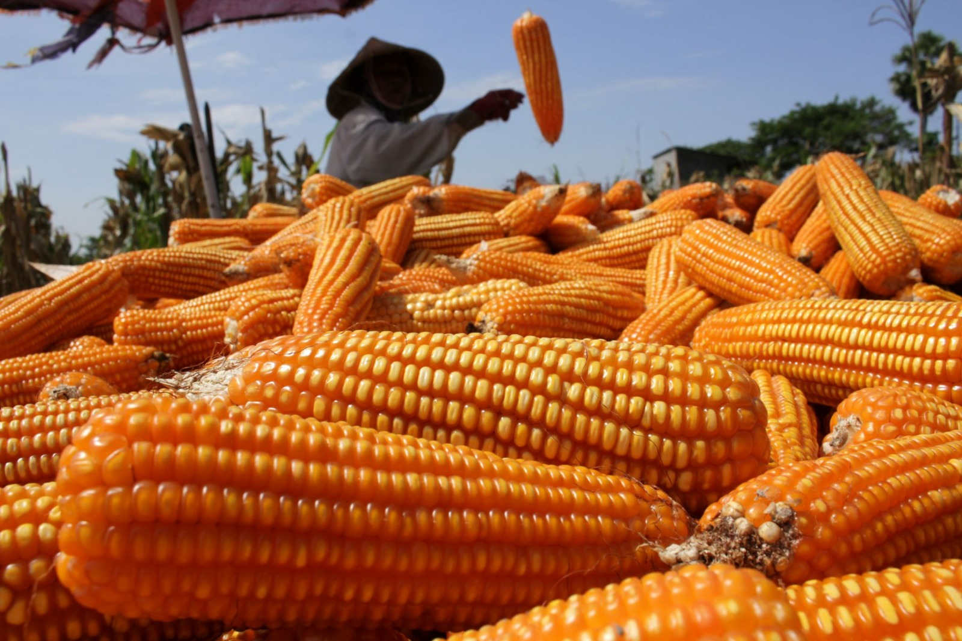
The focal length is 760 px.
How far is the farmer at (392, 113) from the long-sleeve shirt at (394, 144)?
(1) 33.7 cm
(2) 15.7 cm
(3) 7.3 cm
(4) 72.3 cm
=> (1) 33.7 cm
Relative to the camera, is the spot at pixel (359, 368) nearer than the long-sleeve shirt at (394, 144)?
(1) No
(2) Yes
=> (2) Yes
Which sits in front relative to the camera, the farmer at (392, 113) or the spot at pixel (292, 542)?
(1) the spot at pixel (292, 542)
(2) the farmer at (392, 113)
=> (1) the spot at pixel (292, 542)
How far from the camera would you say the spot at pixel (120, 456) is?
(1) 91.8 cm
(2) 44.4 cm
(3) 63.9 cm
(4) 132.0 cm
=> (1) 91.8 cm
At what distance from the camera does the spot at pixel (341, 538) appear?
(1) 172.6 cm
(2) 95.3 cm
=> (2) 95.3 cm
